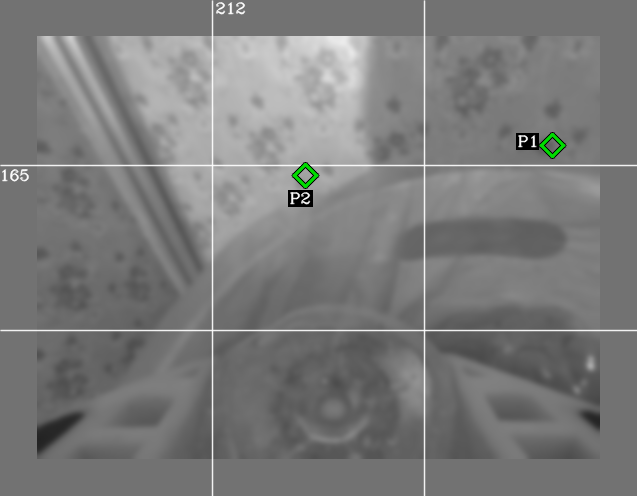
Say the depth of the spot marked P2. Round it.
approximately 0.34 m
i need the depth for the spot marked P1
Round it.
approximately 0.27 m
